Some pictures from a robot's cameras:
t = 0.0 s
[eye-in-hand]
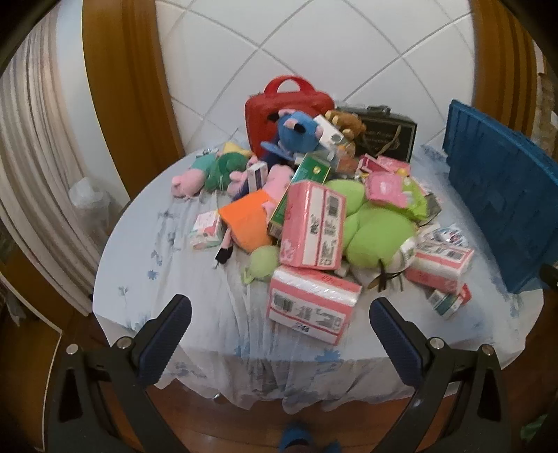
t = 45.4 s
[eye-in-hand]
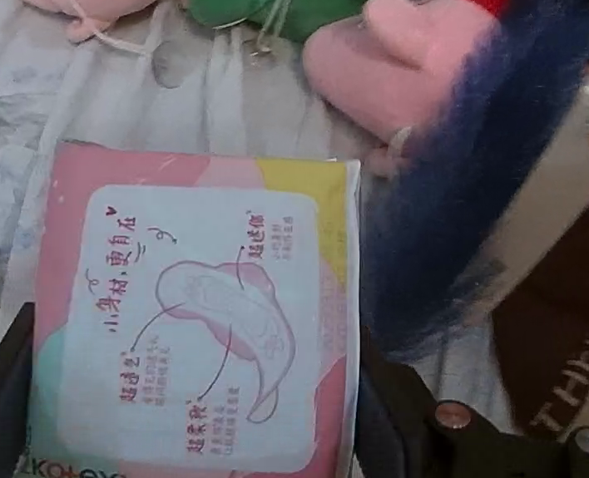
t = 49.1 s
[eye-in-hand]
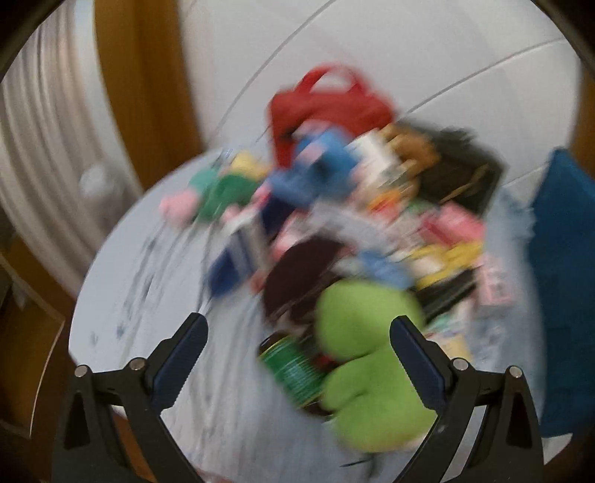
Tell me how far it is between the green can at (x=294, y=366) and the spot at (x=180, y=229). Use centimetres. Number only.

38.8

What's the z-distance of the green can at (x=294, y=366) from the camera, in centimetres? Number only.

23.7

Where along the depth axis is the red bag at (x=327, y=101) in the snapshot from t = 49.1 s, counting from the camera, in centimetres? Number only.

38.8

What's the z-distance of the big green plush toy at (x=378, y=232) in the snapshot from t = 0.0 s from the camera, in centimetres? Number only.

27.4

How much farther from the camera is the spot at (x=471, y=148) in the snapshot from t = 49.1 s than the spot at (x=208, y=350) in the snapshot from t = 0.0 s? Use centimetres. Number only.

6.5

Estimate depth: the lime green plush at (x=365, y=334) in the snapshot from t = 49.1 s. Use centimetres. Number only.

19.5

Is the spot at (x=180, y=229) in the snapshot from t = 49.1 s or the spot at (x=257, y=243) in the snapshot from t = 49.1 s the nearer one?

spot at (x=257, y=243) in the snapshot from t = 49.1 s

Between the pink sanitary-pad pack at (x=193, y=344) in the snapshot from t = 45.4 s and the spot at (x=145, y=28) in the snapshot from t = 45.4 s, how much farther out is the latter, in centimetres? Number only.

17.5

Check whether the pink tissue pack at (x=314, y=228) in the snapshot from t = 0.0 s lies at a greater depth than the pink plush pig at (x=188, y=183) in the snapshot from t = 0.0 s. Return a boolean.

False

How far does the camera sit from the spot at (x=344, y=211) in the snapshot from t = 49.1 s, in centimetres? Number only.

29.1

